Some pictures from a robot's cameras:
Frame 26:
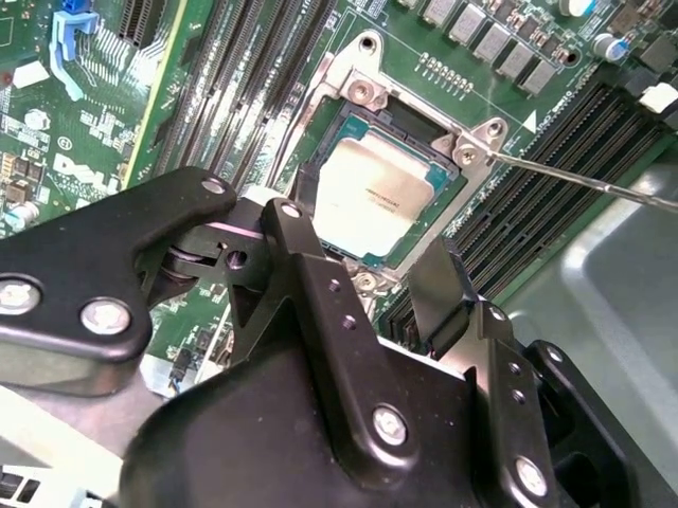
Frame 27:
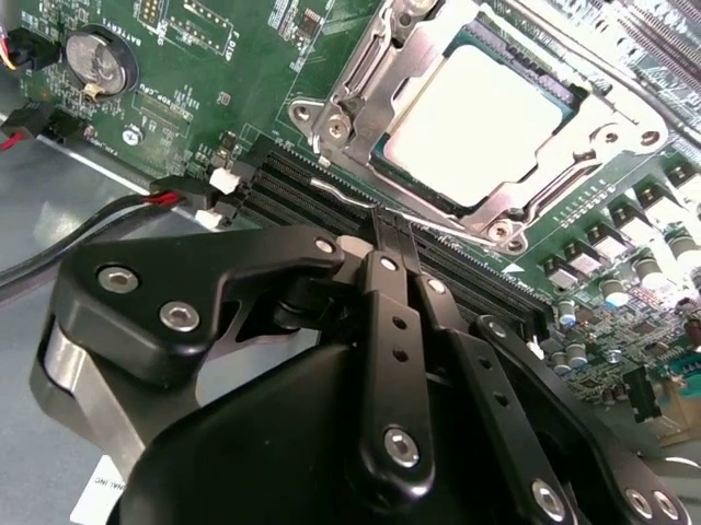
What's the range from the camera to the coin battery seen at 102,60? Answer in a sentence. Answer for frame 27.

The camera is 140 millimeters from the coin battery seen at 102,60.

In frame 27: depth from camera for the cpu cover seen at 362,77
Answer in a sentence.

That's 128 millimeters.

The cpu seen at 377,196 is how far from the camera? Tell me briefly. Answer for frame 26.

162 millimeters from the camera.

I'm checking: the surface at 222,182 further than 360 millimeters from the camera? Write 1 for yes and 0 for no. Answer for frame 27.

0

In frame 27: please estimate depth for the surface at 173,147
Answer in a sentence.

The depth is 166 millimeters.

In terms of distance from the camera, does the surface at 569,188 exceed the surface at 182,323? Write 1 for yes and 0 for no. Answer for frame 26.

0

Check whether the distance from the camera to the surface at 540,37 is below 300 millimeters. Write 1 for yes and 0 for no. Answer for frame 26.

1

